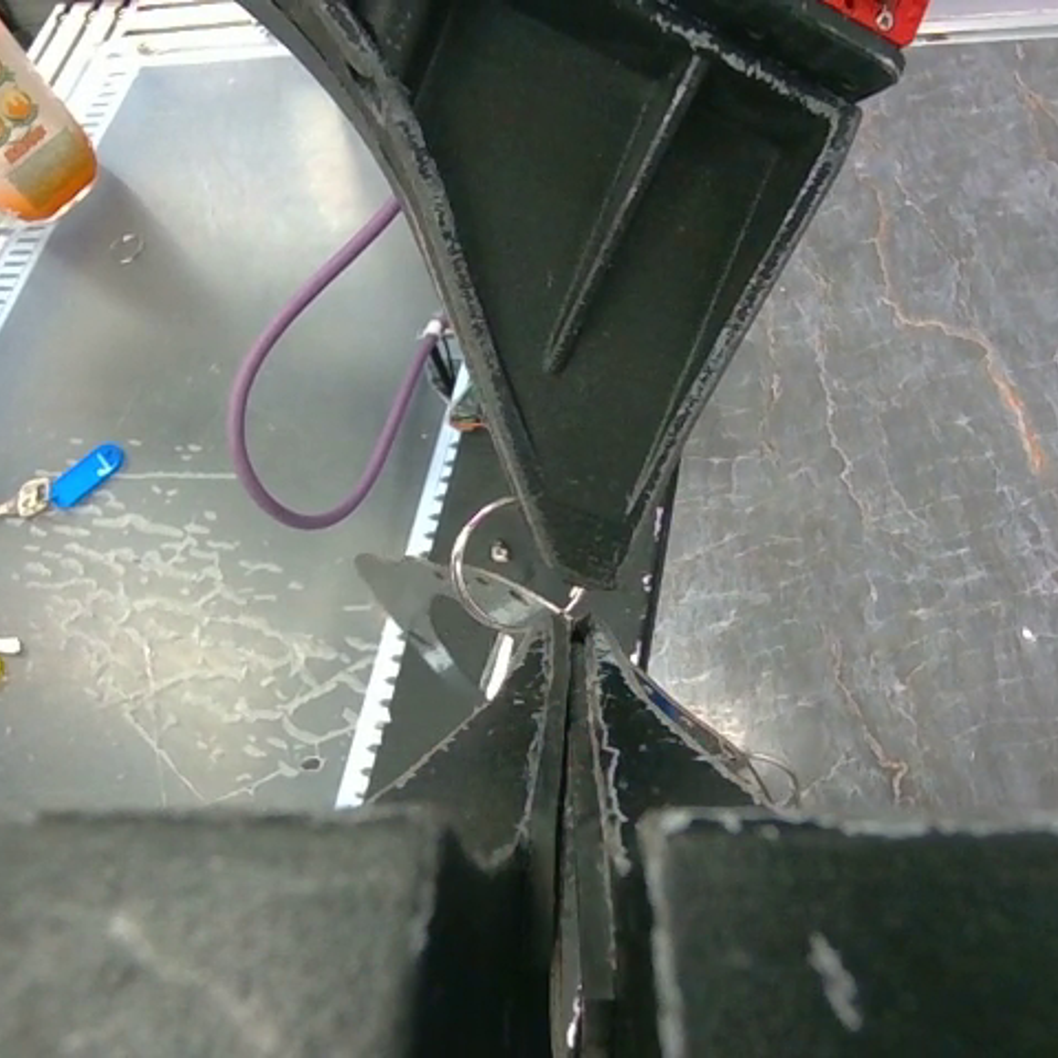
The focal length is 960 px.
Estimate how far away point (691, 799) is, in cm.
7.9
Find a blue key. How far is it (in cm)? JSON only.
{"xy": [102, 461], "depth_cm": 55.0}
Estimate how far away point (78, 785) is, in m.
0.465
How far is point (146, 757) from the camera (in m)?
0.464
